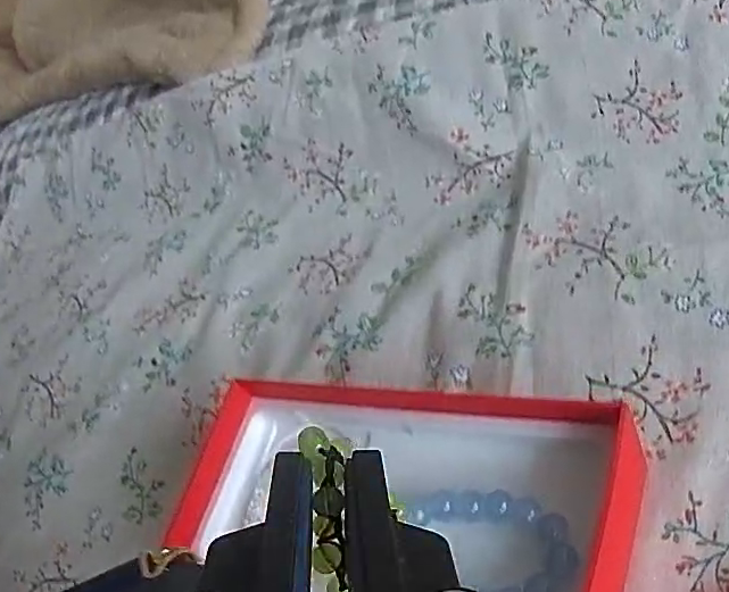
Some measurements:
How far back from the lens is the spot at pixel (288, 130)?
around 512 millimeters
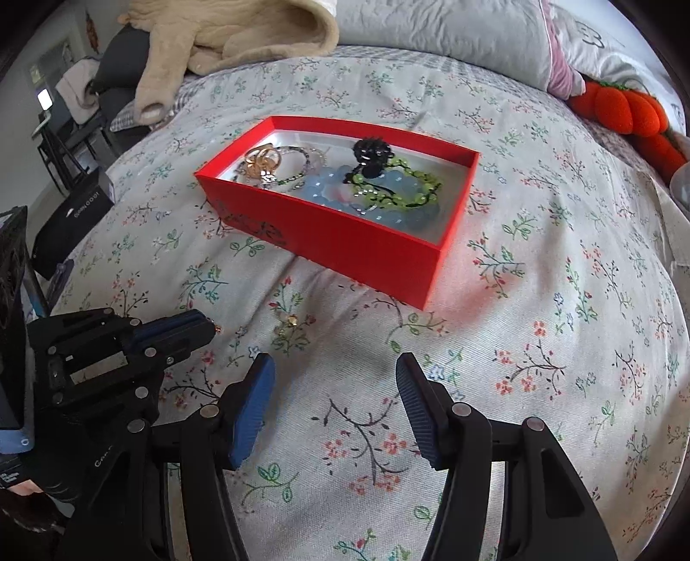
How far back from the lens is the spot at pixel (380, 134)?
around 164 millimeters
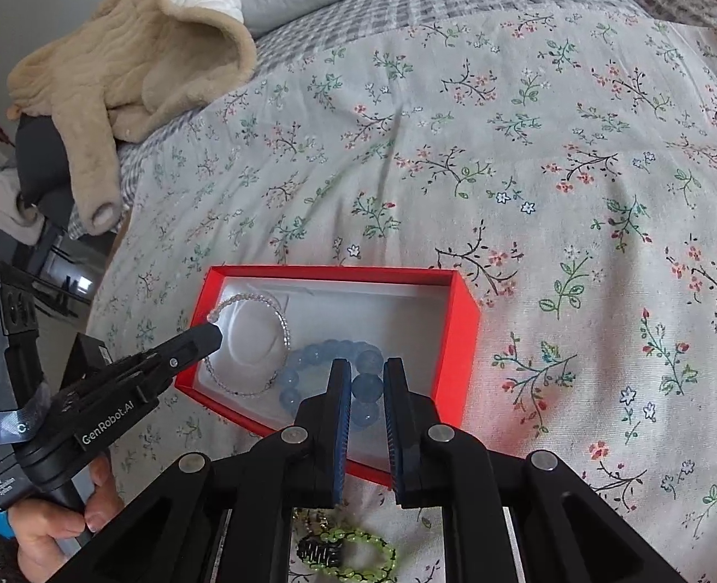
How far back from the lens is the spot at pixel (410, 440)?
around 80 millimeters
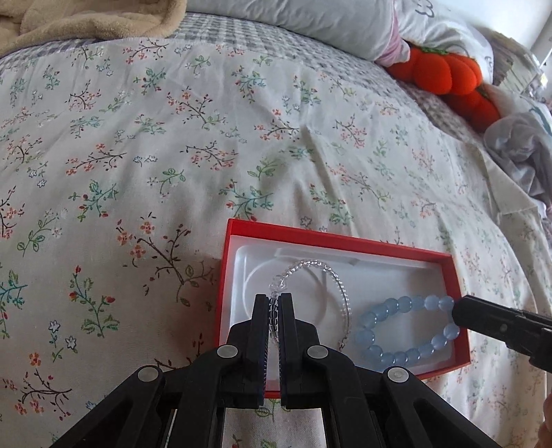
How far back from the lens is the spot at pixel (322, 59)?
around 397 millimeters
